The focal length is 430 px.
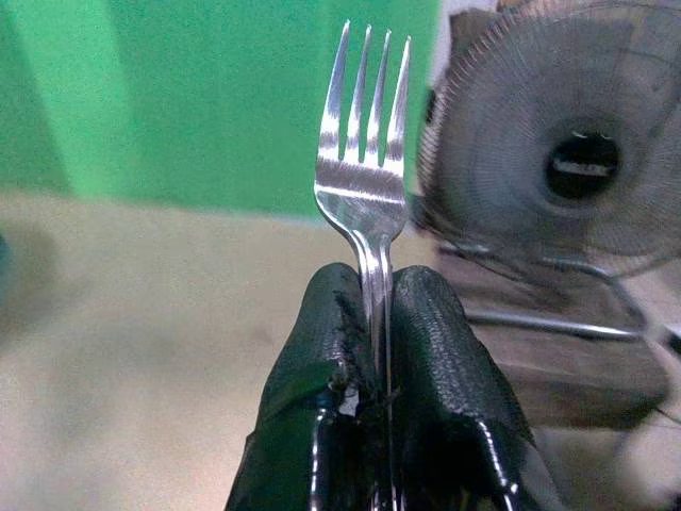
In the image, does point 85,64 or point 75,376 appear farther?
point 85,64

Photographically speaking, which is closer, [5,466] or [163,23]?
[5,466]

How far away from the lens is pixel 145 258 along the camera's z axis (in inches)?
13.38

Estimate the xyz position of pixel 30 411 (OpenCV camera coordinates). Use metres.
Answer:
(-0.162, 0.083, 0.223)

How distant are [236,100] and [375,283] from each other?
0.283 m

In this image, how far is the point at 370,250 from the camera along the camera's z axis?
10.4 cm

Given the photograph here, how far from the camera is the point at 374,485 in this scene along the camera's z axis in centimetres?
6.5

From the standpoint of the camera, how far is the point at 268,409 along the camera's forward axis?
63 mm

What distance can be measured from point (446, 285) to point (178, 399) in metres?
0.199

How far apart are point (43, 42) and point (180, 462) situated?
0.332 meters

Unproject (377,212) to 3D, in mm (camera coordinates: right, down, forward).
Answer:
(9, -10, 113)

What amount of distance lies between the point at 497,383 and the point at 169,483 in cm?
19.0

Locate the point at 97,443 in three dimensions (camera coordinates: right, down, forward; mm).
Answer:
(-121, 95, 211)

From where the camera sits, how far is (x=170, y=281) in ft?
1.041

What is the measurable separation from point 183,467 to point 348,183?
0.552ft

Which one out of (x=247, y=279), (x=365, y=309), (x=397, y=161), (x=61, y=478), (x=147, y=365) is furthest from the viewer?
(x=247, y=279)

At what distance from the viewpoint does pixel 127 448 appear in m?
0.210

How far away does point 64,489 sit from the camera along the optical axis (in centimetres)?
19.3

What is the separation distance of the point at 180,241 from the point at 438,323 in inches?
12.89

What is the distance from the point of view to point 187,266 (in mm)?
333

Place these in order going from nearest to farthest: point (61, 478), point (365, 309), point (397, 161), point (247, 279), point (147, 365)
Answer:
point (365, 309)
point (397, 161)
point (61, 478)
point (147, 365)
point (247, 279)

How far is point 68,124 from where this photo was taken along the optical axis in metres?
0.369

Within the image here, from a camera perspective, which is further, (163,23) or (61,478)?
(163,23)
